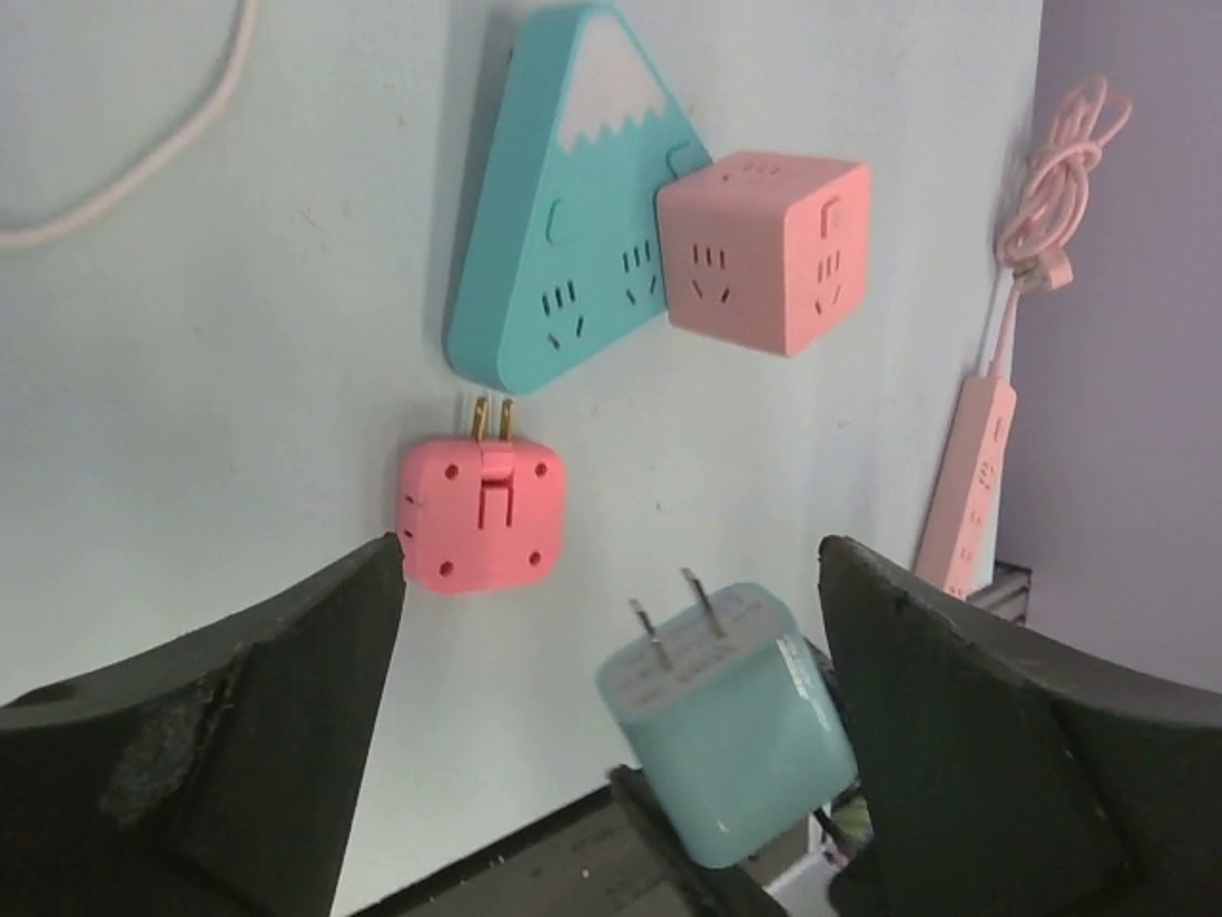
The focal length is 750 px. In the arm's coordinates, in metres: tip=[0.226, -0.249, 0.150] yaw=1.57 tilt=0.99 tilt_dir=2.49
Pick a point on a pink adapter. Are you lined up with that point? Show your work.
Pink adapter: at (766, 230)
Where the gripper would land if lowered straight down: (327, 470)
Error right in the picture ~ 0.122 m
Error up in the picture ~ 0.080 m
Picture right, in the arm's axes = (cos(yaw), sin(yaw)) = (cos(1.57), sin(1.57)) = (0.001, 1.000)
Picture up, in the arm's axes = (-sin(yaw), cos(yaw)) = (-1.000, 0.001)
Move = error right * picture right + error up * picture up = 0.122 * (0.001, 1.000) + 0.080 * (-1.000, 0.001) = (-0.080, 0.122) m
Target = tip + move = (0.226, -0.249) + (-0.080, 0.122) = (0.146, -0.127) m
Length of the move = sqrt((-0.080)**2 + 0.122**2) = 0.146 m
Lined up (within 0.02 m)? 0.146 >= 0.02, so no
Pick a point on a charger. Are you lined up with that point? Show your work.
Charger: at (718, 702)
Where the gripper would land if lowered straight down: (327, 470)
Error right in the picture ~ 0.011 m
Error up in the picture ~ -0.029 m
Picture right, in the arm's axes = (cos(yaw), sin(yaw)) = (cos(1.57), sin(1.57)) = (0.001, 1.000)
Picture up, in the arm's axes = (-sin(yaw), cos(yaw)) = (-1.000, 0.001)
Move = error right * picture right + error up * picture up = 0.011 * (0.001, 1.000) + (-0.029) * (-1.000, 0.001) = (0.029, 0.011) m
Target = tip + move = (0.226, -0.249) + (0.029, 0.011) = (0.255, -0.238) m
Length of the move = sqrt(0.029**2 + 0.011**2) = 0.031 m
Lined up (within 0.02 m)? 0.031 >= 0.02, so no
